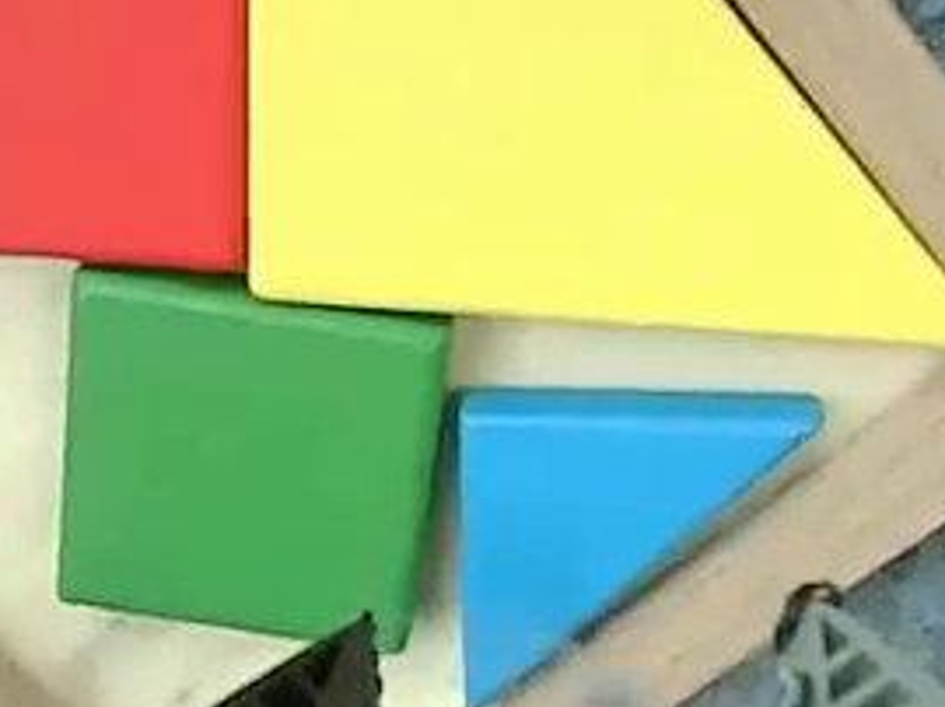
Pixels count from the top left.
[request] The green square — how wide is it in reality? Answer in m. Roughly is fine. Format: JSON
[reply] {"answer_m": 0.04}
[request] Quick one: depth of the green square? Answer in m. Roughly is fine. Format: JSON
[reply] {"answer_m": 0.15}
[request] Now find how far the green square at (246, 439) is from the yellow triangle at (519, 117). Answer in m. Roughly is fine. Format: JSON
[reply] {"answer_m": 0.04}
